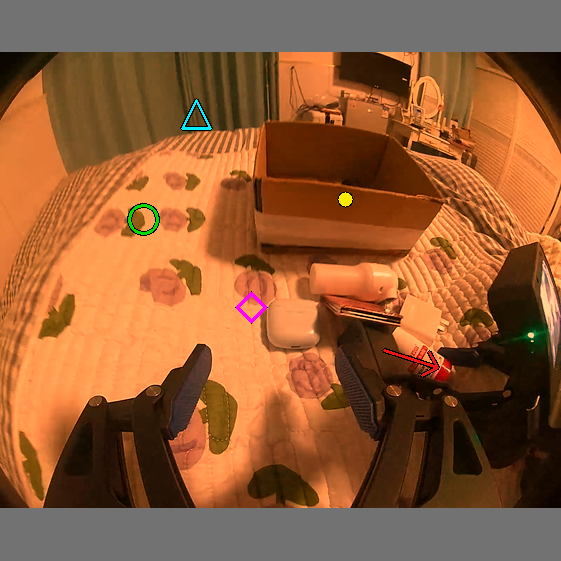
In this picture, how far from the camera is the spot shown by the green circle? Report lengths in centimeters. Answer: 21.3 centimetres
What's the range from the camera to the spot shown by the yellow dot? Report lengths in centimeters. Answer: 18.5 centimetres
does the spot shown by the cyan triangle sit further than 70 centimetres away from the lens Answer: yes
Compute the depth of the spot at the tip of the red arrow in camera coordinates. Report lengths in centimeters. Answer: 14.9 centimetres
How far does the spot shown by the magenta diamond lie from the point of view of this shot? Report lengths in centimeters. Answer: 21.1 centimetres
